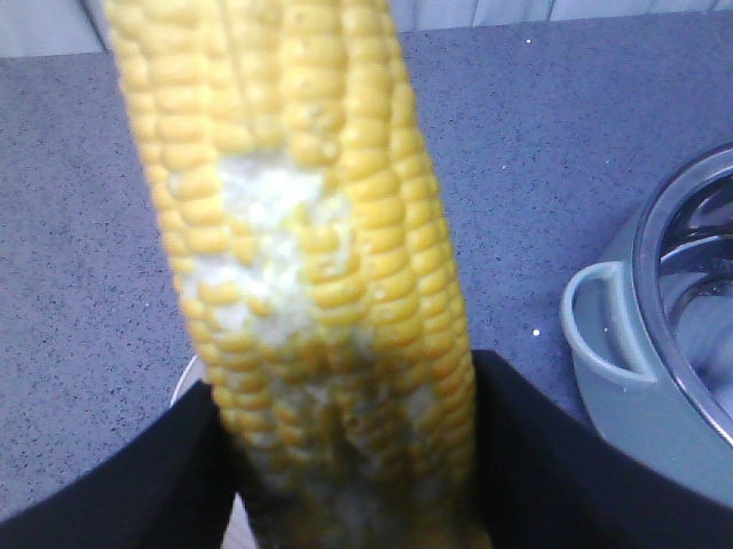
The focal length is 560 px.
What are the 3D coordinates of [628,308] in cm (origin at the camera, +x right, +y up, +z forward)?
(15.2, -3.1, 31.9)

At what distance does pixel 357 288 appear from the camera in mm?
94

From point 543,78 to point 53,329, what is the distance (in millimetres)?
512

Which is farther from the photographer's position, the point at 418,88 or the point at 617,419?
the point at 418,88

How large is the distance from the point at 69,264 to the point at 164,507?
1.553 ft

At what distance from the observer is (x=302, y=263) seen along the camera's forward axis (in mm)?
92

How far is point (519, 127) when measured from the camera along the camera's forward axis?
549mm

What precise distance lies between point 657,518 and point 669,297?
38.9cm

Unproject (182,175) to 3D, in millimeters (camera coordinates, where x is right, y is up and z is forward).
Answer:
(-28, 13, 91)

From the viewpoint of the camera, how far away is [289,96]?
0.085 meters

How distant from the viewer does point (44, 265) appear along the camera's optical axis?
486 millimetres

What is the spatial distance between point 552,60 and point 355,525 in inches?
23.29

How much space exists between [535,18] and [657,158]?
218 millimetres

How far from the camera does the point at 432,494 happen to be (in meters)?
0.105

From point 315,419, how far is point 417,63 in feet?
1.825

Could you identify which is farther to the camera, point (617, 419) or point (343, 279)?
point (617, 419)

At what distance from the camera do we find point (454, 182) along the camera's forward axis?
51.8 cm

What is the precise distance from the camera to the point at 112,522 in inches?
2.52

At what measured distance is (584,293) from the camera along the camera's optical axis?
36.7cm

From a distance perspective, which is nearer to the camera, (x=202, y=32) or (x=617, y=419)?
(x=202, y=32)

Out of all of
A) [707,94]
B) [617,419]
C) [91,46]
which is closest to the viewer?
[617,419]

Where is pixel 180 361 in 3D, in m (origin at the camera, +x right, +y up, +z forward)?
(-0.136, -0.084, 0.438)

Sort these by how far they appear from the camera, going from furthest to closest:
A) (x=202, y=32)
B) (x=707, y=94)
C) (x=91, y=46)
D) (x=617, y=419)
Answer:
(x=91, y=46) → (x=707, y=94) → (x=617, y=419) → (x=202, y=32)
